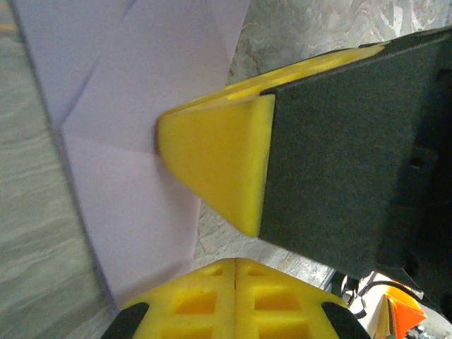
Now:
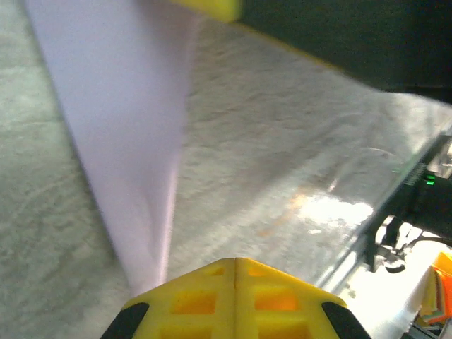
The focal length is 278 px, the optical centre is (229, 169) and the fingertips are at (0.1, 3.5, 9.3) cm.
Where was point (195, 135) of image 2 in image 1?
[201, 248]
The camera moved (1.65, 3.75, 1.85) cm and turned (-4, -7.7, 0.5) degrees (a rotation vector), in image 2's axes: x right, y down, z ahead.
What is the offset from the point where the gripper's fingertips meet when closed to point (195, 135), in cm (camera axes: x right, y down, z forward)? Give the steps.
In image 1: (201, 248)
Lens distortion: small
With the camera's turn undone = (201, 248) rotated by (4, 7.7, -0.5) degrees = (239, 227)
Disparity in y = 227 − 135 = 92 px
Pixels from centre = 227 − 169 = 58 px
Depth = (focal length × move down − pixels from centre × move ahead) / disparity = (278 × 3.75 − 58 × 1.85) / 92 = (1042.5 − 107.3) / 92 = 935.2 / 92 = 10.2 cm
Right of the camera = (x − centre x) × depth / focal length = (195 − 229) × 10.2 / 278 = -1.2 cm
Down from the camera = (y − centre y) × depth / focal length = (135 − 169) × 10.2 / 278 = -1.2 cm
From the fingertips = (right, down, depth) − fingertips = (-1.2, -1.2, 10.2) − (0.1, 3.5, 9.3) = (-1.3, -4.7, 0.9) cm
Would closing now pinch that exact spot? no
